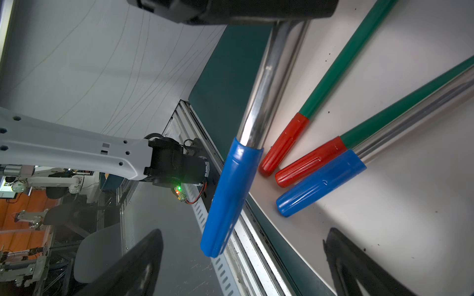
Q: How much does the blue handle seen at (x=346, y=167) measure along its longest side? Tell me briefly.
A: 4.3 inches end to end.
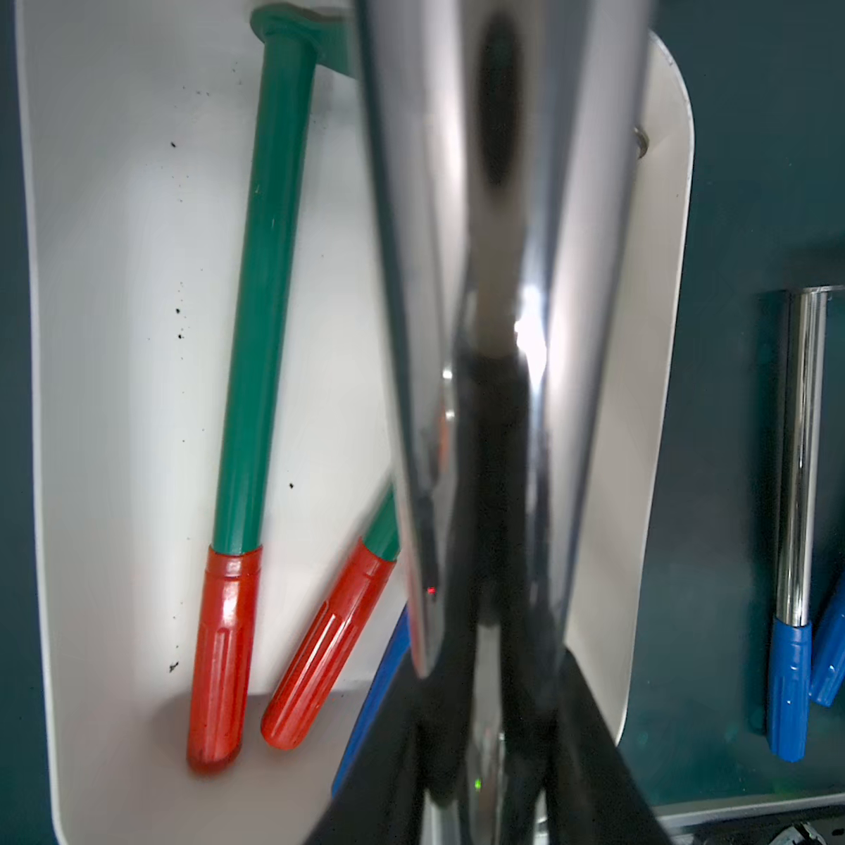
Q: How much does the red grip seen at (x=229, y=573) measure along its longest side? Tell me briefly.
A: 4.3 inches end to end.
